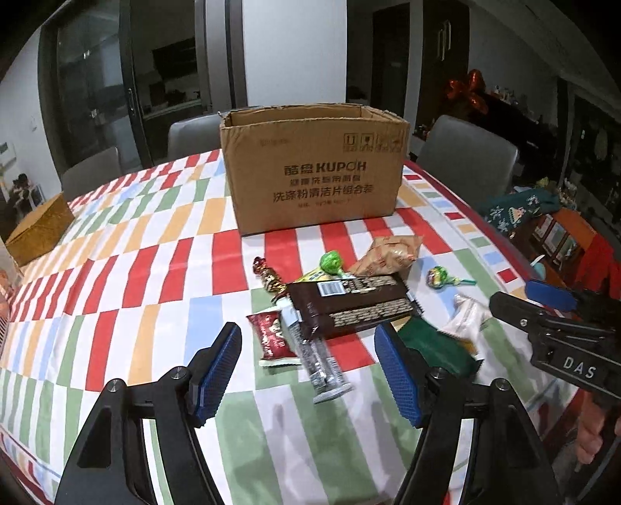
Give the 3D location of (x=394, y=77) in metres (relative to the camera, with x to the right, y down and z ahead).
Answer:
(1.088, -2.331, 2.158)

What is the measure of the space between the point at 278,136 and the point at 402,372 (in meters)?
0.25

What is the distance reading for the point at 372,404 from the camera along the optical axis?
167mm

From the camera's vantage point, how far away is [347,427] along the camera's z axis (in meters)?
0.15

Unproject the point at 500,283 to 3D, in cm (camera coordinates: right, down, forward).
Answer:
(26.9, 2.6, 25.1)

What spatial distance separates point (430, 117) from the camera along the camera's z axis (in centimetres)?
198.8

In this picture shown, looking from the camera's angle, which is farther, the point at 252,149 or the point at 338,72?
the point at 338,72

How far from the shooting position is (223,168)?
51.0cm

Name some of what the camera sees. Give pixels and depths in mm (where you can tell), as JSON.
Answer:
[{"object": "dark brown biscuit pack", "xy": [349, 307], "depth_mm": 210}, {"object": "clear-wrapped bar", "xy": [318, 357]}, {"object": "small red packet", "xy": [272, 336], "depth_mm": 197}, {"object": "gold box", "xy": [39, 229]}, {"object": "checked tablecloth", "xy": [117, 291], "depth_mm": 249}, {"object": "open cardboard box", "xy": [314, 171], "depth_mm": 273}]

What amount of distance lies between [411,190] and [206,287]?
15.68 inches

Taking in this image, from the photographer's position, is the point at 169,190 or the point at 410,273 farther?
the point at 169,190

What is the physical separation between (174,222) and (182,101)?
354.1 cm

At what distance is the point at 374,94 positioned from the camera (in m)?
2.76

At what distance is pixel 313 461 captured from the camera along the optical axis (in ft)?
0.44

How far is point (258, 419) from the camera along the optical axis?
16.0 cm

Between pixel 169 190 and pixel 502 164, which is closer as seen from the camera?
pixel 169 190

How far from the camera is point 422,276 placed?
26.6cm

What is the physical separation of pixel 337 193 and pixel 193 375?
0.28m
